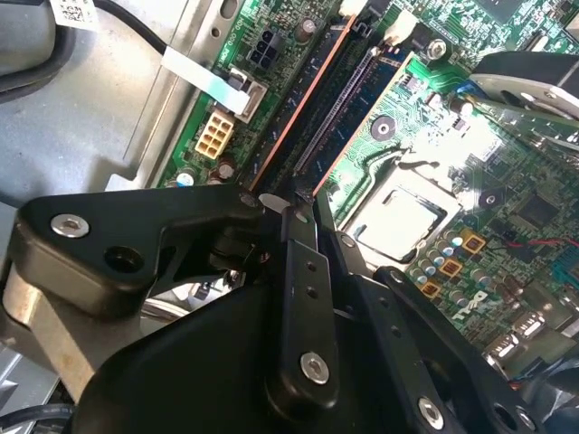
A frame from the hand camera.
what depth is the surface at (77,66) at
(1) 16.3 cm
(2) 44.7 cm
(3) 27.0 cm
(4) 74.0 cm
(1) 16.3 cm

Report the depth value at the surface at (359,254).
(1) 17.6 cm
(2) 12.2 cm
(2) 12.2 cm

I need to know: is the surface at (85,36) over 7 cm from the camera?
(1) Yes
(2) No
(1) Yes

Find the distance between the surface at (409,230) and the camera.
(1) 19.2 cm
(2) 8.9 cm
(1) 19.2 cm

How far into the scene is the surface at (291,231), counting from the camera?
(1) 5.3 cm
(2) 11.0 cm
(2) 11.0 cm

